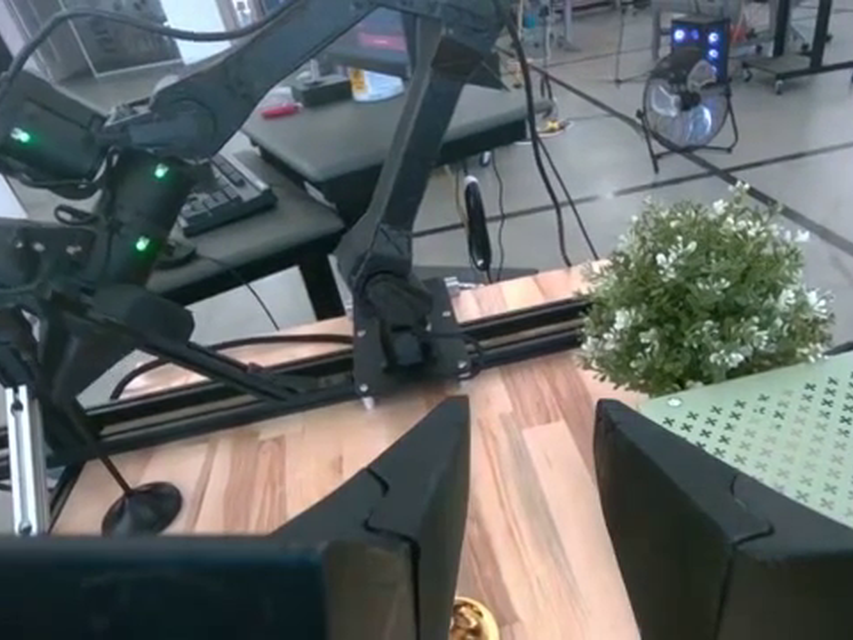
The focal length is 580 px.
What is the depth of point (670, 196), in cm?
290.2
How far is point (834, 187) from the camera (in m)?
2.766
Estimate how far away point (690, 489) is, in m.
0.069
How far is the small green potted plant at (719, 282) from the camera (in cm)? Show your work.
Real size ≈ 15.2 cm
Endpoints: (589, 313), (802, 264)
Apparent size = sqrt((802 - 589)^2 + (313 - 264)^2) = 219 px
Distance from the camera = focal length * real size / apparent size = 580 * 15.2 / 219 = 40.3 cm
